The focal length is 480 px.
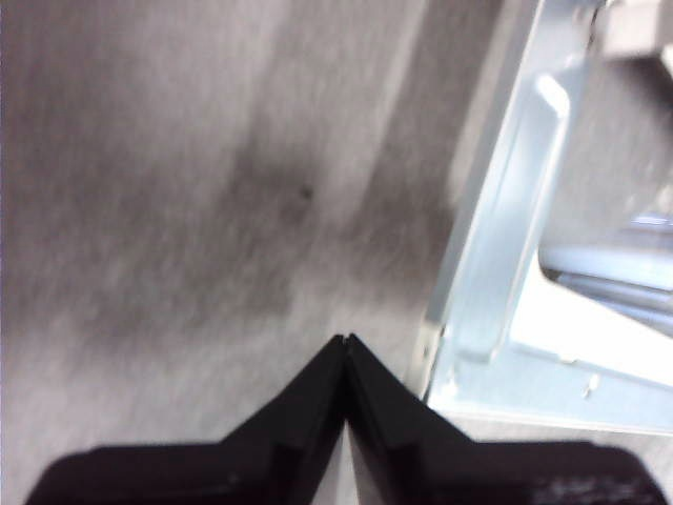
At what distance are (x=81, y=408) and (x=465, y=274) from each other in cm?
9.5

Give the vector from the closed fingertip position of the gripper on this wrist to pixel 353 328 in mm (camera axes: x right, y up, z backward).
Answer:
(2, 5, -33)

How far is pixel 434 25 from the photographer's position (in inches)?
6.06

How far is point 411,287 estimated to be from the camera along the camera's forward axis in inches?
6.64

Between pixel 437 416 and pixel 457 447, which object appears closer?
pixel 457 447

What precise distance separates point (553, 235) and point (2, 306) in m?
0.203

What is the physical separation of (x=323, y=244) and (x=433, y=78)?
6.7 cm

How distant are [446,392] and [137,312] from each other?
77 mm

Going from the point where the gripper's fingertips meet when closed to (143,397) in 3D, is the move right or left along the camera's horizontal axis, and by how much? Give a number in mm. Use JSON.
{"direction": "left", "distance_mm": 51}

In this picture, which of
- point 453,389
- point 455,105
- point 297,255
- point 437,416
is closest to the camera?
point 437,416

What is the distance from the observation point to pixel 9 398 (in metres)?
0.103

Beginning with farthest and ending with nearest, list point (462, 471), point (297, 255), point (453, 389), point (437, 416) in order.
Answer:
point (297, 255) → point (453, 389) → point (437, 416) → point (462, 471)

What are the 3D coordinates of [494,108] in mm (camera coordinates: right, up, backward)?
(37, 35, -116)

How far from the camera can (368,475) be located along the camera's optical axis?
0.298 ft

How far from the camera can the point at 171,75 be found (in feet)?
0.364

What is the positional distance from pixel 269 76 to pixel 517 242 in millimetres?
77

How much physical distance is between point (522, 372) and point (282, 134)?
3.70 inches

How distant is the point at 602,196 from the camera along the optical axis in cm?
23.4

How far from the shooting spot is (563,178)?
212 mm

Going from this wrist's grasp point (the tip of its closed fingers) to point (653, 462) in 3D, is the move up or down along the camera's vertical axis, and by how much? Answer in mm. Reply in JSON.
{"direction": "down", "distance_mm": 119}

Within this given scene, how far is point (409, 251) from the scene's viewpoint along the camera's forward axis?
165 mm

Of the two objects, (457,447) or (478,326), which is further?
(478,326)

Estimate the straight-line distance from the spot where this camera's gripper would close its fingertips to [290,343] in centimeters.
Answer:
2.6

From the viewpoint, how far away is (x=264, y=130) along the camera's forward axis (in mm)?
127

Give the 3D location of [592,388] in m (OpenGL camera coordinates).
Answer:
(0.084, -0.046, -0.163)

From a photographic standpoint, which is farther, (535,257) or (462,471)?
(535,257)

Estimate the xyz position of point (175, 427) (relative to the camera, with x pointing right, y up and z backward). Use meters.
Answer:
(-0.044, -0.046, -0.126)
